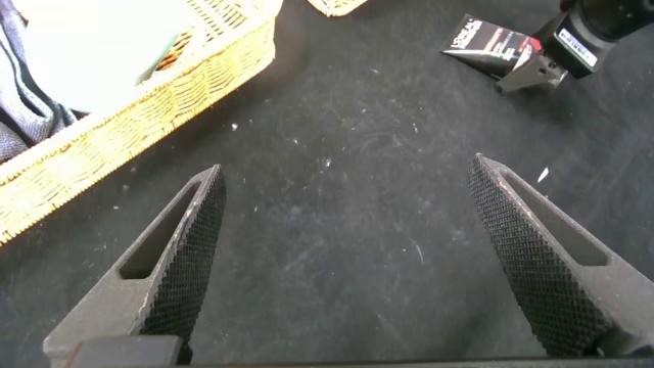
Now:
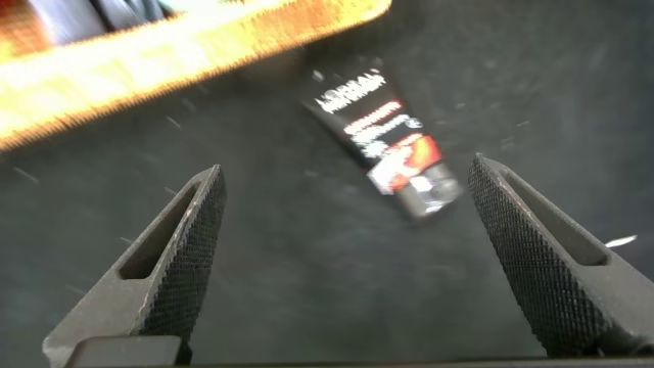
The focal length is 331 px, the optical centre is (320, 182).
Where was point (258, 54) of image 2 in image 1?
[174, 126]
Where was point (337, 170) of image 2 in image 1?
[278, 199]
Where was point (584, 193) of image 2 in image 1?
[496, 146]
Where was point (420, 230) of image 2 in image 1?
[371, 225]
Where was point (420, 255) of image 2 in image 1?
[379, 247]
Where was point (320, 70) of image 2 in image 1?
[235, 121]
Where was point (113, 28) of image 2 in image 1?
[31, 140]
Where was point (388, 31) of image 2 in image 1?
[282, 73]
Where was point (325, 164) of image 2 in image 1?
[265, 197]
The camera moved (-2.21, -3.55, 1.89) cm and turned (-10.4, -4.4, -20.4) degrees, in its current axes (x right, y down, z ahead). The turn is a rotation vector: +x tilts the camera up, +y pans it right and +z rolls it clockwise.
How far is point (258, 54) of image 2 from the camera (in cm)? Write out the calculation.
Same point in image 1: (174, 126)
Lens distortion: small
Without the rotation = (174, 126) rotated by (10.4, 4.4, 20.4) degrees = (235, 20)
Shift in y = 20 - 54 = -34 px
Pixels from centre = 20 - 182 = -162 px
Depth = (focal length * move down - pixels from centre * move ahead) / shift = (331 * (-3.55) - (-162) * 1.89) / (-34) = (-1175.05 - (-306.18)) / (-34) = -868.87 / (-34) = 25.6 cm
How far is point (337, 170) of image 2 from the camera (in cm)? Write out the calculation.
Same point in image 1: (278, 199)
Lens distortion: small
Without the rotation = (278, 199) rotated by (10.4, 4.4, 20.4) degrees = (310, 129)
Shift in y = 129 - 170 = -41 px
Pixels from centre = 129 - 182 = -53 px
Depth = (focal length * move down - pixels from centre * move ahead) / shift = (331 * (-3.55) - (-53) * 1.89) / (-41) = (-1175.05 - (-100.17)) / (-41) = -1074.88 / (-41) = 26.2 cm
